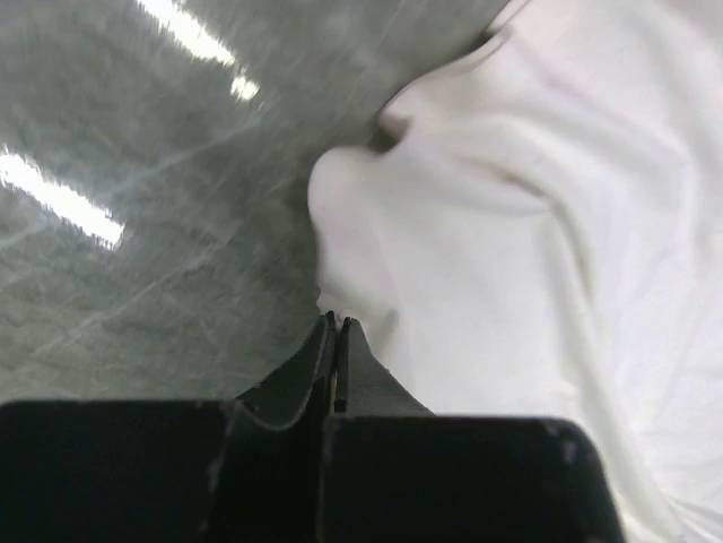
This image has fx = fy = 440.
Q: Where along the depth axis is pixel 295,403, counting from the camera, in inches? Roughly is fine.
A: 3 inches.
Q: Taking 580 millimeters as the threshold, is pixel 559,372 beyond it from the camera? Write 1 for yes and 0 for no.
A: 0
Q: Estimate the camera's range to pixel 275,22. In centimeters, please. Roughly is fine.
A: 15 centimeters.
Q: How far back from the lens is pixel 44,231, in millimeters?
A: 147 millimeters.
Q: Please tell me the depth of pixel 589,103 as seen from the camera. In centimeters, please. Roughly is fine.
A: 20 centimeters.
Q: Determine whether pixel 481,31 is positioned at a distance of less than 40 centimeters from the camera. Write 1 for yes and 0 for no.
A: 1
